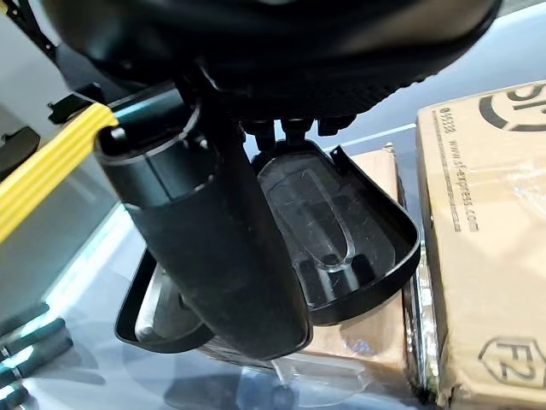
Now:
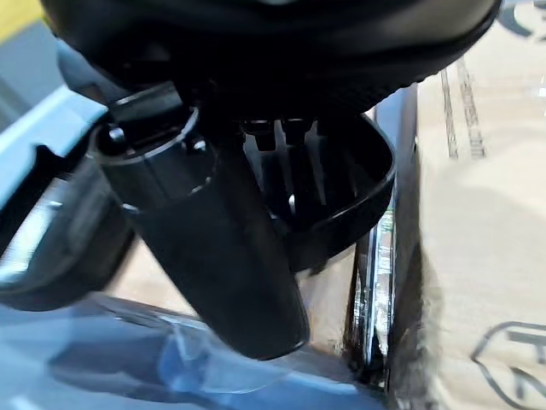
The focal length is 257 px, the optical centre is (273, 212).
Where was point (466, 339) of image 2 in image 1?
[474, 349]
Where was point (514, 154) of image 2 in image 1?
[496, 228]
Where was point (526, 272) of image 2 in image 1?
[505, 308]
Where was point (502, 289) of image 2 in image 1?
[492, 318]
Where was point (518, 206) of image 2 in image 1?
[499, 266]
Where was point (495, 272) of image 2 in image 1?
[487, 309]
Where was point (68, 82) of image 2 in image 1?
on the gripper
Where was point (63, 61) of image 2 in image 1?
on the gripper
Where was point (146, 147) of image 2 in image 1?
on the gripper
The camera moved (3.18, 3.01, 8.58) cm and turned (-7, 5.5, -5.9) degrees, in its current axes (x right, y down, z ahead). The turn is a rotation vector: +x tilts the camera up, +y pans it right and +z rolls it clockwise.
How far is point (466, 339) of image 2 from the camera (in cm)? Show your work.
In image 1: (474, 349)
Lens distortion: small
Without the rotation = (474, 349) rotated by (7, -5.5, 5.9) degrees = (416, 320)
Shift in x = 416 − 466 = -50 px
Pixels from centre = 416 − 273 = 143 px
Depth = (focal length × move right − pixels from centre × move ahead) ÷ shift = (257 × 3.18 − 143 × 8.58) ÷ (-50) = (817.26 − 1226.94) ÷ (-50) = -409.68 ÷ (-50) = 8.2 cm
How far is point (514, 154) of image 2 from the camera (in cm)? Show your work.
In image 1: (496, 228)
Lens distortion: small
Without the rotation = (496, 228) rotated by (7, -5.5, 5.9) degrees = (454, 216)
Shift in y = 216 − 154 = 62 px
Pixels from centre = 216 − 212 = 4 px
Depth = (focal length × move down − pixels from centre × move ahead) ÷ shift = (257 × 3.01 − 4 × 8.58) ÷ 62 = (773.57 − 34.32) ÷ 62 = 739.25 ÷ 62 = 11.9 cm
